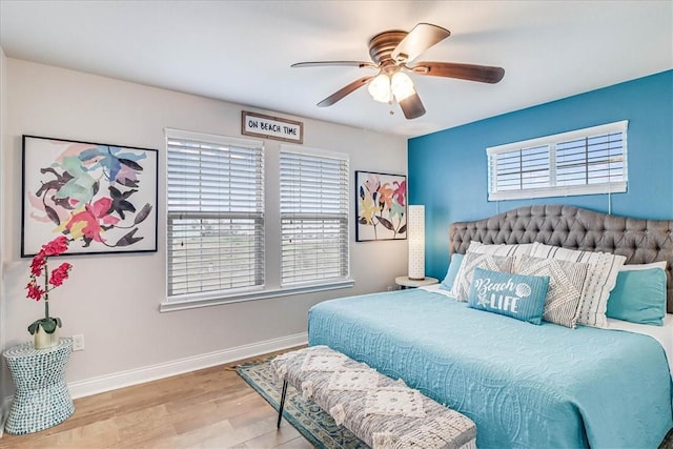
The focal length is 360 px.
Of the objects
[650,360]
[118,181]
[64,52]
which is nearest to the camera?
[650,360]

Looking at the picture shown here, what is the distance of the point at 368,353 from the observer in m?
2.30

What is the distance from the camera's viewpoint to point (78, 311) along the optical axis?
8.73 feet

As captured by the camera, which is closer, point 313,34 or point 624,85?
point 313,34

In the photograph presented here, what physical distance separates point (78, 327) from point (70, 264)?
0.48 meters

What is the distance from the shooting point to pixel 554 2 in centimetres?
181

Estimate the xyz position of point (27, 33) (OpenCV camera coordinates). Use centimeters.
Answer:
(-180, -112, 209)

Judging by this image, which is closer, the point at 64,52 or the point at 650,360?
the point at 650,360

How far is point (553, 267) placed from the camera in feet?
8.31

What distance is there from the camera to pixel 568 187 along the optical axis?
3201 millimetres

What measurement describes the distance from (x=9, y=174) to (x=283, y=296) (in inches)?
91.9

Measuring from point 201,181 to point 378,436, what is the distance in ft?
8.31

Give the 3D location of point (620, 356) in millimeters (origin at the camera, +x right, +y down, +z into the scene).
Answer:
(1427, 665, 1795)

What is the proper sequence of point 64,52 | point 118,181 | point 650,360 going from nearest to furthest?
1. point 650,360
2. point 64,52
3. point 118,181

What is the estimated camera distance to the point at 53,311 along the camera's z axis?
2.58 m

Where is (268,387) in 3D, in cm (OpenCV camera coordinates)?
(-53, 127, 279)

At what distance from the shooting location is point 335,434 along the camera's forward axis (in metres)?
2.19

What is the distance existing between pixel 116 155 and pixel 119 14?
1187 millimetres

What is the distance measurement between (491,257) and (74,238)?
10.7ft

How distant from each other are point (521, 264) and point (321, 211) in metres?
2.04

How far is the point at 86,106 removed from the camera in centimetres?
268

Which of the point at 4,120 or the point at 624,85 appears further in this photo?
the point at 624,85

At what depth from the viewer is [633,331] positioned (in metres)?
2.16
